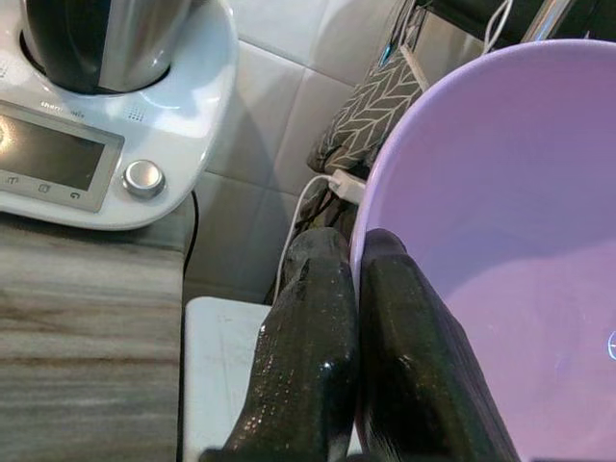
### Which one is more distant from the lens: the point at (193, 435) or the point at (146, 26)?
The point at (146, 26)

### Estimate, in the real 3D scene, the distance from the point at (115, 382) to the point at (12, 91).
About 30.6 cm

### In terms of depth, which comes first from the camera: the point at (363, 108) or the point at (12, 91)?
The point at (12, 91)

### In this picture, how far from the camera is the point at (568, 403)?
About 13.0 cm

